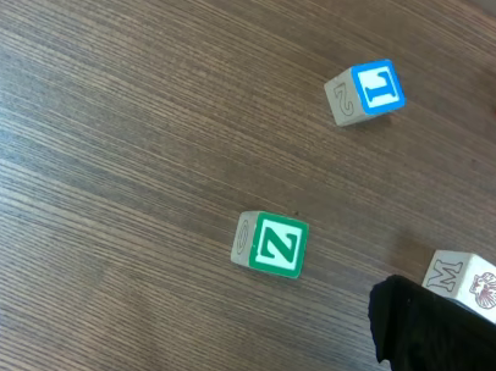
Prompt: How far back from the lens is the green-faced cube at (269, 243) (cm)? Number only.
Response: 20.8

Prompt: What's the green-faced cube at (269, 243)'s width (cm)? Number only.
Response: 3.8

